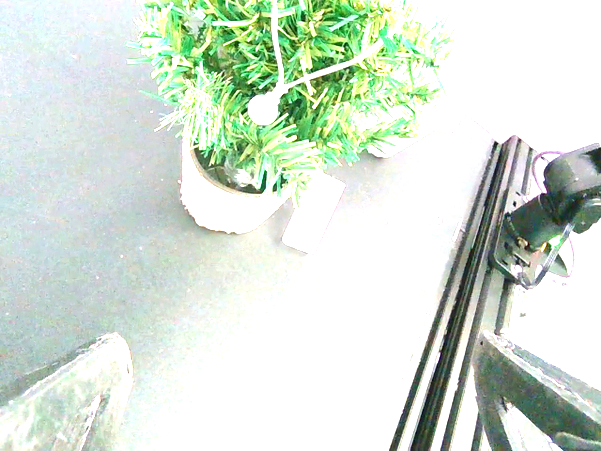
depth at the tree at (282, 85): 177mm.
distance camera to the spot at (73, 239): 289mm.
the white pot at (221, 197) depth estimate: 295mm.
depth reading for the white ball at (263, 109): 189mm.
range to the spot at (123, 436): 236mm.
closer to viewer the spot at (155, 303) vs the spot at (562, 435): The spot at (562, 435).
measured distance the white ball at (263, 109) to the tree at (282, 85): 18mm.
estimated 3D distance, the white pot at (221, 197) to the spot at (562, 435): 263mm.
